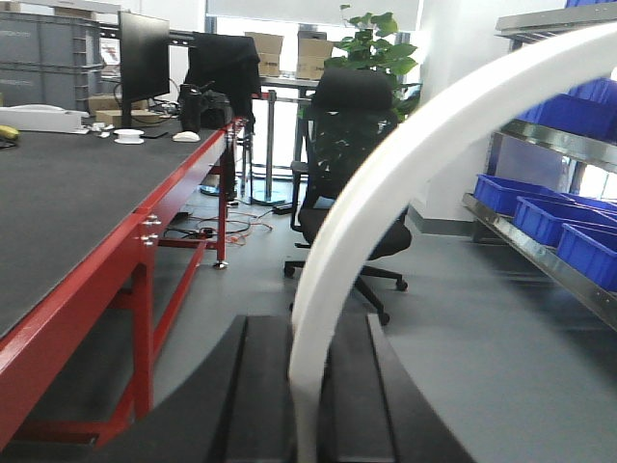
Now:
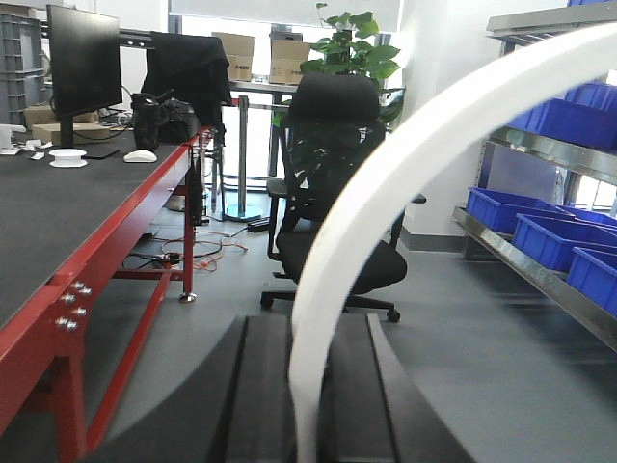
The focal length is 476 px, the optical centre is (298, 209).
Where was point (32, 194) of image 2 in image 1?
[106, 161]
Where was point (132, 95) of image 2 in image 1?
[180, 86]
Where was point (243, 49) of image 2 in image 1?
[272, 47]
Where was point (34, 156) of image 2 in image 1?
[101, 135]
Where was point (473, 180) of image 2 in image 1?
[483, 169]
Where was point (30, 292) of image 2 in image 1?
[122, 217]
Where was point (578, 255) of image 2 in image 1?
[566, 230]
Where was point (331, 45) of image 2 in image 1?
[353, 44]
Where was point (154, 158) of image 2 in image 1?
[197, 138]
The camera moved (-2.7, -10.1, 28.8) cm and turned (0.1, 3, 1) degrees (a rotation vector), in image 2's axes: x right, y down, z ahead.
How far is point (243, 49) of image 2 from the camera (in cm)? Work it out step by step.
In image 1: (272, 47)
Lens distortion: small
Without the rotation = (272, 47) rotated by (-0.1, -3, -1) degrees = (244, 48)
Disparity in x = 244 − 243 = 1 px, too small to triangulate
Estimated depth ≈ 298.6 cm
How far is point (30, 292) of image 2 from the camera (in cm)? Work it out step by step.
In image 1: (122, 217)
Lens distortion: small
Without the rotation = (122, 217) rotated by (-0.1, -3, -1) degrees = (93, 221)
Disparity in y = 221 − 292 = -71 px
Pixels from centre = 221 − 209 = 12 px
Depth = (focal length × move down − pixels from centre × move ahead) ÷ disparity = (476 × (-10.1) − 12 × 28.8) ÷ (-71) = (-4807.6 − 345.6) ÷ (-71) = -5153.2 ÷ (-71) = 72.6 cm
